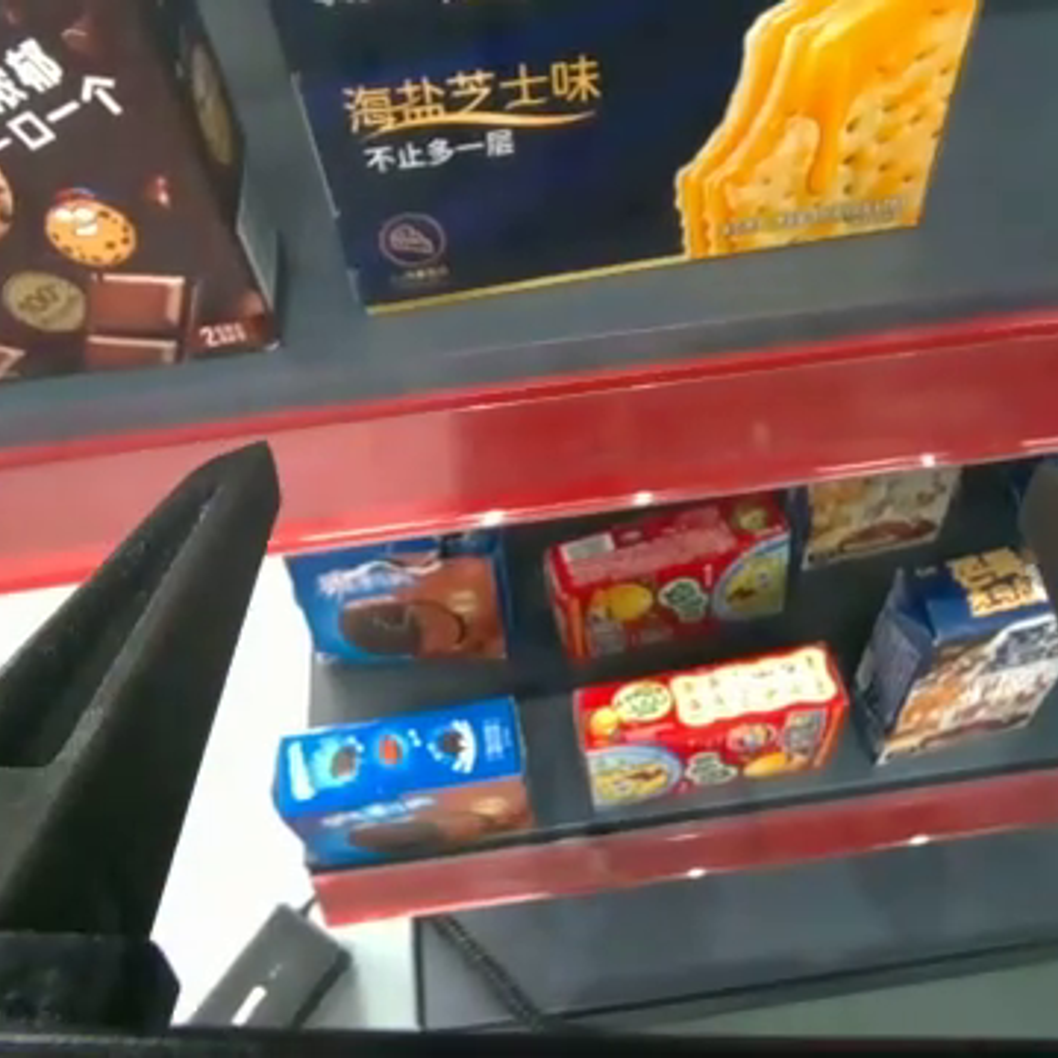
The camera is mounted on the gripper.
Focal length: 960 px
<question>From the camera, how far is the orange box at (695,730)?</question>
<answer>Around 19.9 inches</answer>
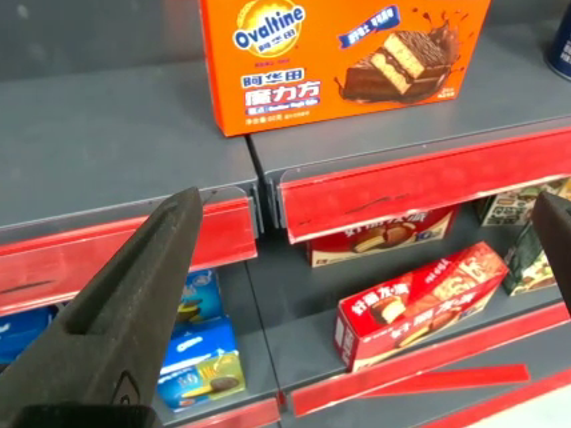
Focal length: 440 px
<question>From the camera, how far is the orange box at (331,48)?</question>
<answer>Around 9.9 inches</answer>
